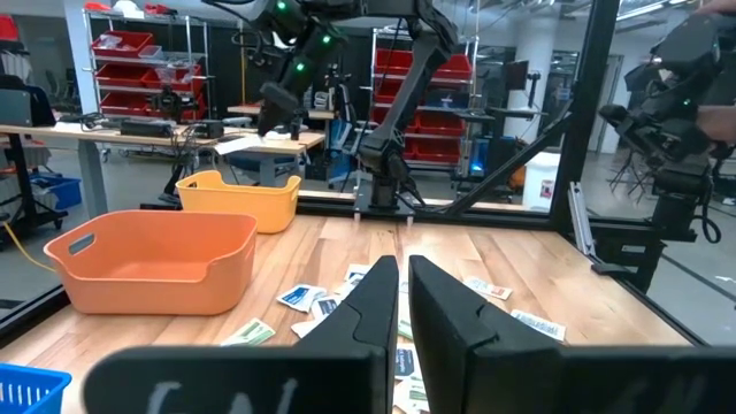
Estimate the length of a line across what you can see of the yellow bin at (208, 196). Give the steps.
Real size: about 19.0 cm
Edge pixels: (181, 197), (294, 205)
Size in pixels = sqrt((294 - 181)^2 + (205 - 197)^2) = 113 px
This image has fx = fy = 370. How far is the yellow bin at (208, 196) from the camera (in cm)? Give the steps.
Depth = focal length * real size / size in pixels = 370 * 19.0 / 113 = 62.2 cm
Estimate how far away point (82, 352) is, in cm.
35.1
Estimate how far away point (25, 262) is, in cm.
218.8
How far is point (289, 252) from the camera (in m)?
0.591
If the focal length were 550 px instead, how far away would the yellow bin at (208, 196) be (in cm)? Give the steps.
Depth = focal length * real size / size in pixels = 550 * 19.0 / 113 = 92.5 cm
